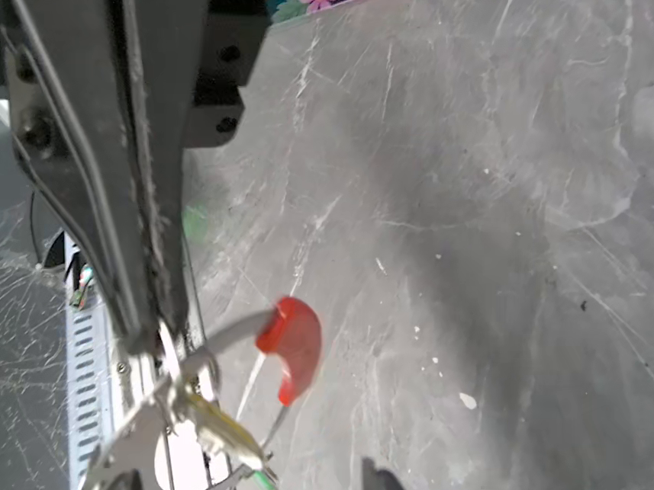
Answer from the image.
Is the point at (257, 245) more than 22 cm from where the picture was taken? yes
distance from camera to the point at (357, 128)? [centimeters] It's about 57.0 cm away.
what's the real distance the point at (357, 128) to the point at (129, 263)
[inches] 19.5 in or so.
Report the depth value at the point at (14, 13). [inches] 3.7 in or so.
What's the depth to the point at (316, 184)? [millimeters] About 536 mm from the camera.
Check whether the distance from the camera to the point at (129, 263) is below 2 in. no
